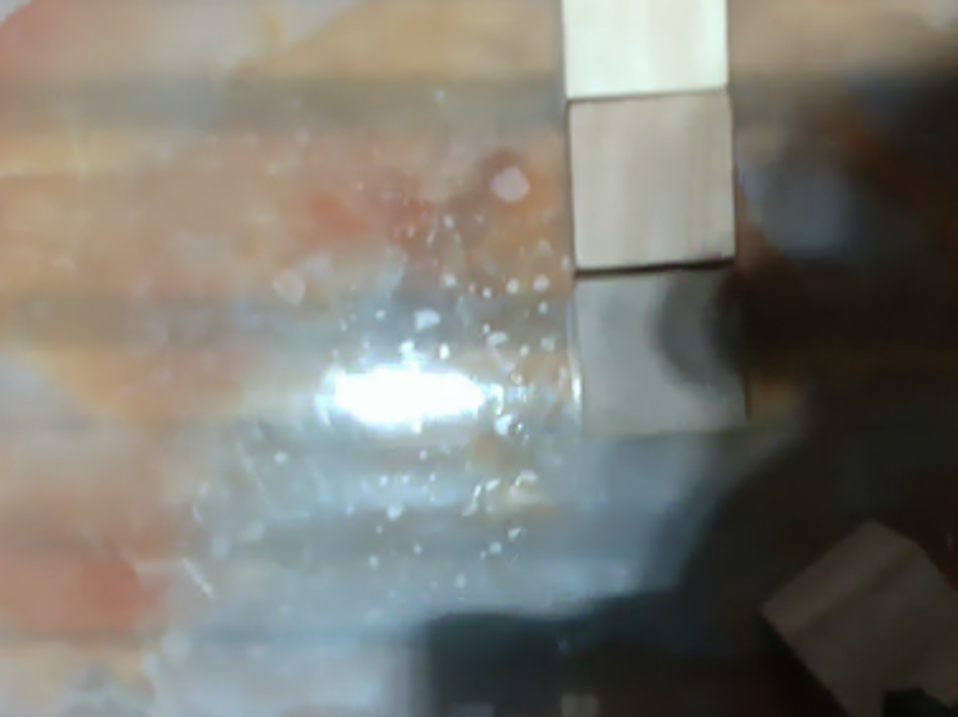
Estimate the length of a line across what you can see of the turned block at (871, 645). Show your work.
Real size ≈ 3.0 cm
Endpoints: (823, 687), (947, 581)
Size in pixels = sqrt((947 - 823)^2 + (687 - 581)^2) = 163 px
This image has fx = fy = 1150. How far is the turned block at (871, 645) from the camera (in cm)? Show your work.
Distance from the camera = focal length * real size / size in pixels = 1150 * 3.0 / 163 = 21.2 cm
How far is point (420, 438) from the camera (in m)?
0.243
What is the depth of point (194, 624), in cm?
24.8
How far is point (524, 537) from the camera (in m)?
0.243
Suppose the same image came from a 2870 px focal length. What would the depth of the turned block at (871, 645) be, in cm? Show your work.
Distance from the camera = focal length * real size / size in pixels = 2870 * 3.0 / 163 = 52.8 cm
